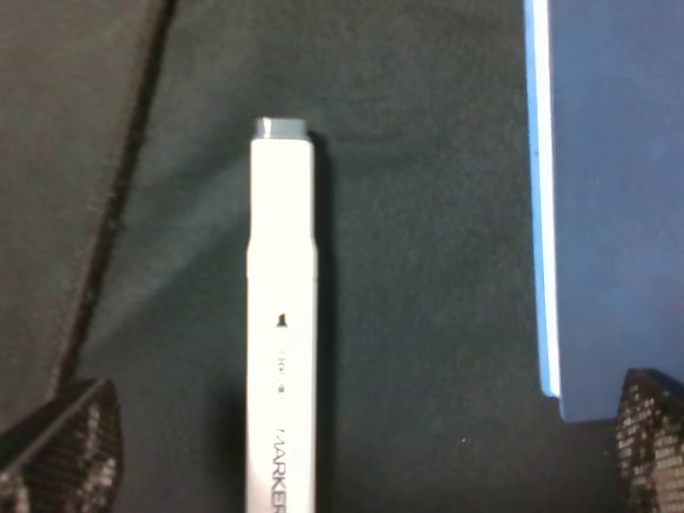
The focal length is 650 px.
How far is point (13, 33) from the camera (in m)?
0.153
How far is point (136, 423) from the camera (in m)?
0.160
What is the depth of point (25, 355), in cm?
15.7
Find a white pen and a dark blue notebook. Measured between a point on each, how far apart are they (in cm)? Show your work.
White pen: at (281, 250), depth: about 14.4 cm
Dark blue notebook: at (604, 58), depth: about 15.1 cm
Gap in the image plane: about 8.6 cm
Depth gap = 15.1 - 14.4 = 0.7 cm
Total distance = sqrt(gap in the image plane^2 + depth gap^2) = sqrt(8.6^2 + 0.7^2) = 8.6 cm
